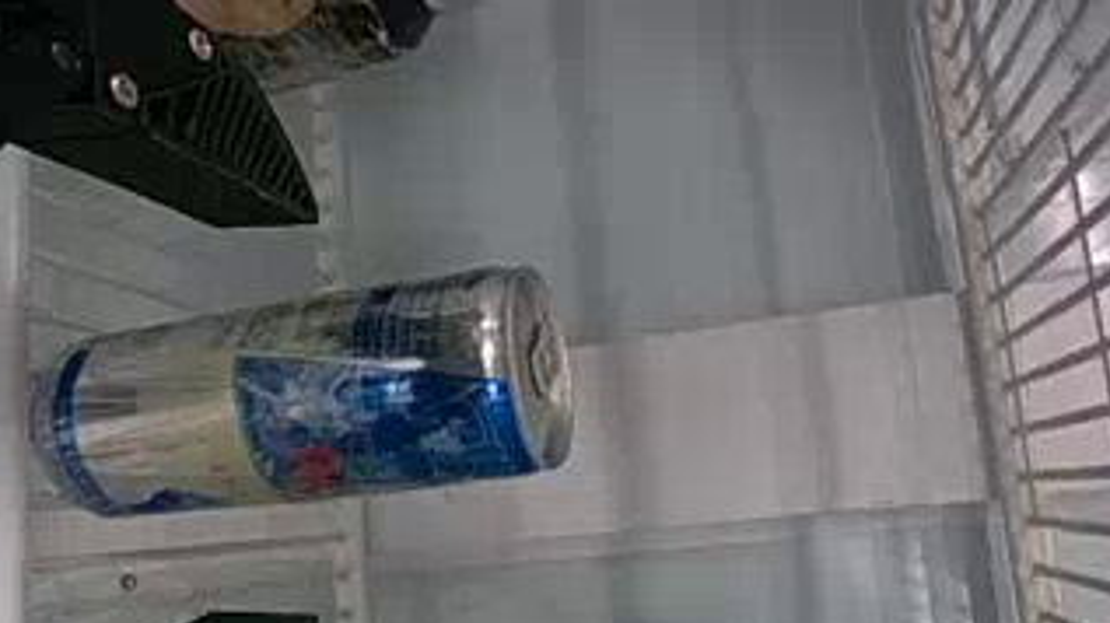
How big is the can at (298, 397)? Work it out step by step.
True size ~ 13.9 cm
Edge pixels: (31, 429), (567, 365)
Size in pixels = sqrt((567 - 31)**2 + (429 - 365)**2) = 540 px
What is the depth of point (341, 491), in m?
0.191
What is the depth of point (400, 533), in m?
0.354
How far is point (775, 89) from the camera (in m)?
0.343
